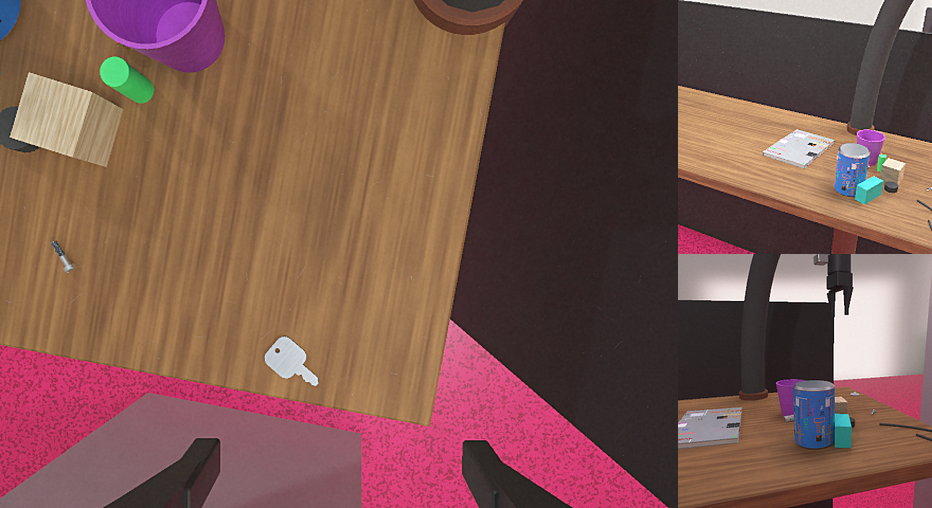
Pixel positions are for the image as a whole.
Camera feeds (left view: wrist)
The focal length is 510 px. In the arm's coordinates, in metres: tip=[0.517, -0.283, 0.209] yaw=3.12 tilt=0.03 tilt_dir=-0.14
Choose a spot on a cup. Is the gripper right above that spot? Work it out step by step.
Cup: at (163, 25)
Spot straight below the gripper: (352, 322)
Gap right in the image ≈ -0.145 m
Gap up in the image ≈ 0.226 m
Image right, in the arm's axes = (cos(yaw), sin(yaw)) = (cos(3.12), sin(3.12)) = (-1.000, 0.022)
Image up, in the arm's axes = (-sin(yaw), cos(yaw)) = (-0.022, -1.000)
Move = gap right × image right + gap up × image up = -0.145 × (-1.000, 0.022) + 0.226 × (-0.022, -1.000) = (0.140, -0.229) m
New position = tip + move = (0.517, -0.283) + (0.140, -0.229) = (0.657, -0.512) m
Distance to move = √(0.140² + (-0.229)²) = 0.268 m
Lined up (within 0.02 m)? 0.268 ≥ 0.02, so no
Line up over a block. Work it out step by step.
Block: at (67, 119)
Spot straight below the gripper: (352, 322)
Gap right in the image ≈ -0.196 m
Gap up in the image ≈ 0.145 m
Image right, in the arm's axes = (cos(yaw), sin(yaw)) = (cos(3.12), sin(3.12)) = (-1.000, 0.022)
Image up, in the arm's axes = (-sin(yaw), cos(yaw)) = (-0.022, -1.000)
Move = gap right × image right + gap up × image up = -0.196 × (-1.000, 0.022) + 0.145 × (-0.022, -1.000) = (0.193, -0.149) m
New position = tip + move = (0.517, -0.283) + (0.193, -0.149) = (0.710, -0.432) m
Distance to move = √(0.193² + (-0.149)²) = 0.244 m
Already lined up (within 0.02 m)? 0.244 ≥ 0.02, so no
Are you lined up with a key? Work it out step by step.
Key: at (289, 360)
Spot straight below the gripper: (352, 322)
Gap right in the image ≈ -0.048 m
Gap up in the image ≈ -0.030 m
Image right, in the arm's axes = (cos(yaw), sin(yaw)) = (cos(3.12), sin(3.12)) = (-1.000, 0.022)
Image up, in the arm's axes = (-sin(yaw), cos(yaw)) = (-0.022, -1.000)
Move = gap right × image right + gap up × image up = -0.048 × (-1.000, 0.022) + (-0.030) × (-0.022, -1.000) = (0.049, 0.029) m
New position = tip + move = (0.517, -0.283) + (0.049, 0.029) = (0.566, -0.254) m
Distance to move = √(0.049² + 0.029²) = 0.057 m
Lined up (within 0.02 m)? 0.057 ≥ 0.02, so no
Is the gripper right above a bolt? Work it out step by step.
Bolt: at (64, 257)
Spot straight below the gripper: (352, 322)
Gap right in the image ≈ -0.223 m
Gap up in the image ≈ 0.049 m
Image right, in the arm's axes = (cos(yaw), sin(yaw)) = (cos(3.12), sin(3.12)) = (-1.000, 0.022)
Image up, in the arm's axes = (-sin(yaw), cos(yaw)) = (-0.022, -1.000)
Move = gap right × image right + gap up × image up = -0.223 × (-1.000, 0.022) + 0.049 × (-0.022, -1.000) = (0.222, -0.054) m
New position = tip + move = (0.517, -0.283) + (0.222, -0.054) = (0.739, -0.337) m
Distance to move = √(0.222² + (-0.054)²) = 0.228 m
Lined up (within 0.02 m)? 0.228 ≥ 0.02, so no
